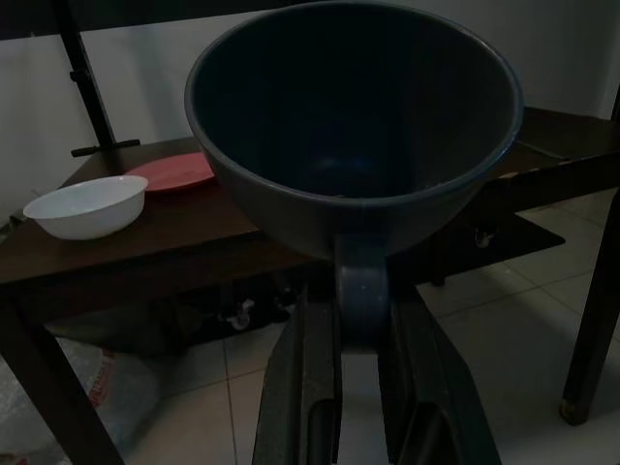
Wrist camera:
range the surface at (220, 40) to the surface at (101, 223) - 431 mm
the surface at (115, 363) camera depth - 1007 mm
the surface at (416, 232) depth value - 98 mm
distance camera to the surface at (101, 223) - 477 mm
